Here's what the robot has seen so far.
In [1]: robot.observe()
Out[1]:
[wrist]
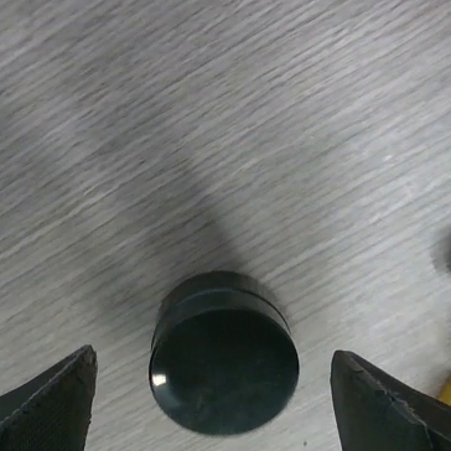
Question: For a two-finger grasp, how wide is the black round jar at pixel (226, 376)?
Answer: 42 mm

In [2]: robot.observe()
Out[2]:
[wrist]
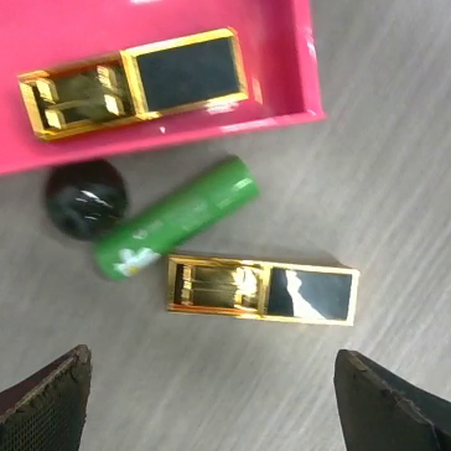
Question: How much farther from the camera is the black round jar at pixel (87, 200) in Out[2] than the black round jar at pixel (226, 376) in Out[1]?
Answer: 25 mm

